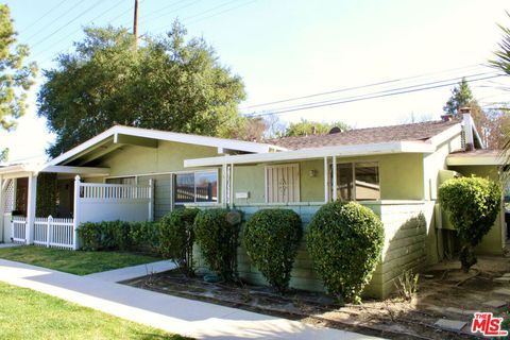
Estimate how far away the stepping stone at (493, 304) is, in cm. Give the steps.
Opposite edges: (484, 302), (506, 304)
Physical size: about 32.8 cm
Size in pixels = sqrt((506 - 484)^2 + (304 - 302)^2) = 22 px
Focal length: about 400 px
Depth = focal length * physical size / size in pixels = 400 * 32.8 / 22 = 596.4 cm
